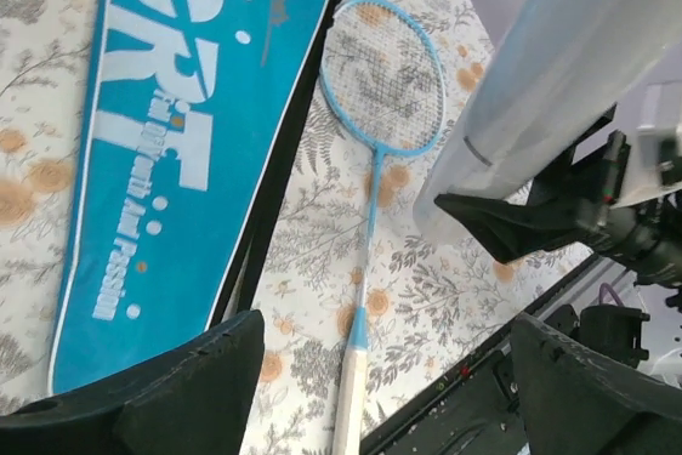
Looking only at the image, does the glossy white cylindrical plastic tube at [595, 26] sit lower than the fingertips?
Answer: no
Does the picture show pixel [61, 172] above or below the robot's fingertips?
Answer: above
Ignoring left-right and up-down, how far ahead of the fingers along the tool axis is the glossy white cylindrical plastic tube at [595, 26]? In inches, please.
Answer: 4.7
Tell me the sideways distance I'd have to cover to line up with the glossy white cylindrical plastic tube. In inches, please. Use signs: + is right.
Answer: 3.4
